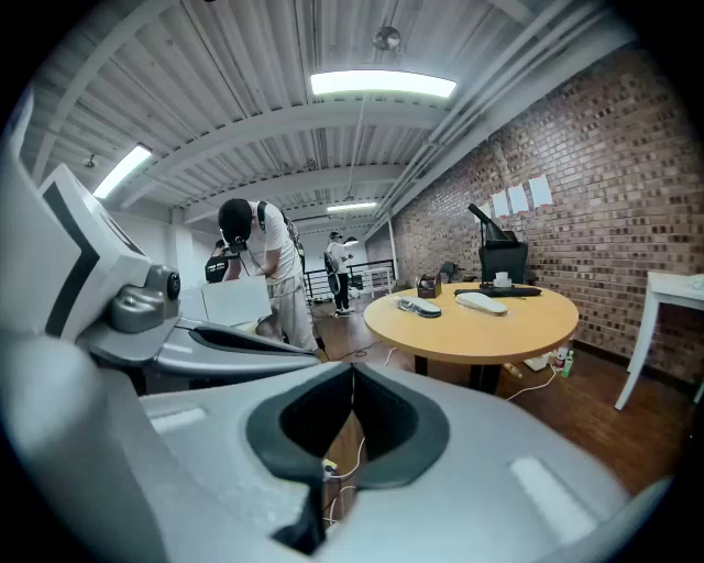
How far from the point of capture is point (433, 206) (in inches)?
114.93

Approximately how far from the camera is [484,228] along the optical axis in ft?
6.140

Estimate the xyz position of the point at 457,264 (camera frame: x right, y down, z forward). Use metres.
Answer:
(1.778, -0.287, 2.587)

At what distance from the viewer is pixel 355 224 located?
5158mm

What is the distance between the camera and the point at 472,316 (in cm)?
52.9

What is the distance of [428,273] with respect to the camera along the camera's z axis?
3.580m

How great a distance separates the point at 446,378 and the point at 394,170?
3653 mm

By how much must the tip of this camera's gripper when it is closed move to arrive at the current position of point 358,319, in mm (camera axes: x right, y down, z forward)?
(83, 654, 2894)

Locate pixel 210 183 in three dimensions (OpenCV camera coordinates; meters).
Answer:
(-2.760, -1.891, 2.319)

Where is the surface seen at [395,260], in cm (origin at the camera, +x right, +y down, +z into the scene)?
(135.4, -68.5, 528.8)

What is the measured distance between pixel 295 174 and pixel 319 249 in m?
2.598

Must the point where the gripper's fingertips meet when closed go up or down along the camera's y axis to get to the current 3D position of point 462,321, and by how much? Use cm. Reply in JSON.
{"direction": "down", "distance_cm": 8.7}

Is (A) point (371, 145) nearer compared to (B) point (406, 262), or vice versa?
(A) point (371, 145)

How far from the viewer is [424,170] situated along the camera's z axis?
9.539ft

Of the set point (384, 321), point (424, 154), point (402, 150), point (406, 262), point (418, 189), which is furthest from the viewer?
point (406, 262)

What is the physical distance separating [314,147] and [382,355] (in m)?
3.188

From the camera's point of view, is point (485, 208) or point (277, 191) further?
point (277, 191)

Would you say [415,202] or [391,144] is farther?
[415,202]

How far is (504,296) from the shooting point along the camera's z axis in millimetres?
636

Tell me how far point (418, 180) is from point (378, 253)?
106.41 inches

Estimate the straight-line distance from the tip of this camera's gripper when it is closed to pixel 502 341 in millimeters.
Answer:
464

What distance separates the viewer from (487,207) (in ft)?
5.662

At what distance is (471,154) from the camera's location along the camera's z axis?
5.560ft

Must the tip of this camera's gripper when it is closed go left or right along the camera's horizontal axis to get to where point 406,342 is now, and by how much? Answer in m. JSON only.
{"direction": "right", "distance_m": 0.160}

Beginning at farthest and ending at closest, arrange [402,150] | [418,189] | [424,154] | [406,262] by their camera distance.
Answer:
[406,262]
[418,189]
[402,150]
[424,154]

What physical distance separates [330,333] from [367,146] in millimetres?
3220

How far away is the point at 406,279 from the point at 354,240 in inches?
79.04
